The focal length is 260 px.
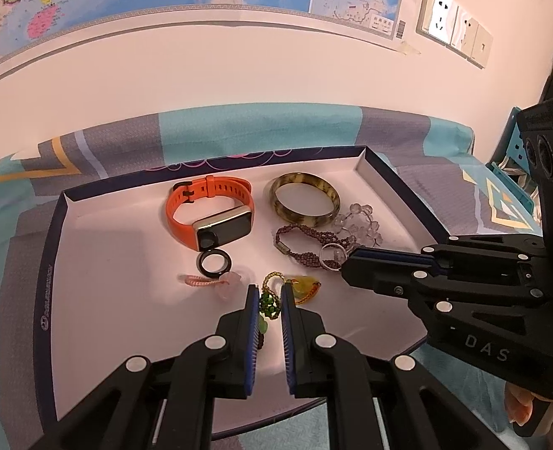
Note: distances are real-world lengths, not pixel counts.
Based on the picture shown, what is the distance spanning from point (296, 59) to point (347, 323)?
0.27 metres

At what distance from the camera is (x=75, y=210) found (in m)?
0.17

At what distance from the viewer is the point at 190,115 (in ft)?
0.78

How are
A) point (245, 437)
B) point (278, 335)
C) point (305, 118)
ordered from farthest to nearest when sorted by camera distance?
point (305, 118) > point (278, 335) > point (245, 437)

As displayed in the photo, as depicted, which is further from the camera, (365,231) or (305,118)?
(305,118)

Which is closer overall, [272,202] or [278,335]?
[278,335]

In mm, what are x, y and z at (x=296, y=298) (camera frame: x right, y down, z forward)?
(13, 46, 158)

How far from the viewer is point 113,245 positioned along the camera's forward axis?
0.535ft

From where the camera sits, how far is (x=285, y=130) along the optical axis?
28.5 cm

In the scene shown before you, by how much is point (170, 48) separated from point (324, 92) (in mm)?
192

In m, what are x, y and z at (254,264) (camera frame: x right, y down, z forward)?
(-0.015, 0.027, 0.175)

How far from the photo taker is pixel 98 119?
20.7 cm

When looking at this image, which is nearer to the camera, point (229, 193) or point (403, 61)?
point (229, 193)

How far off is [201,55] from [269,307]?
23.8 centimetres

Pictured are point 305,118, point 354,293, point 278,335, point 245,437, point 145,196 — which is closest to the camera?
point 245,437

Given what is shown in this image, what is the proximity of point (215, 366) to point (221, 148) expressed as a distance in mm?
240

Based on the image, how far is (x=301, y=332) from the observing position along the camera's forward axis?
0.09 m

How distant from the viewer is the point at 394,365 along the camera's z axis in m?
0.07

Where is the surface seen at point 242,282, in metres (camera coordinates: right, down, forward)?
(-0.022, 0.038, 0.164)

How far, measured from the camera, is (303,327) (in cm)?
8.8

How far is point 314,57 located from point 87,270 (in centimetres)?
31.0

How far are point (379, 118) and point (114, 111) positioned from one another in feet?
1.12

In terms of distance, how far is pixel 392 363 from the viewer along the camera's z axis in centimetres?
6.6
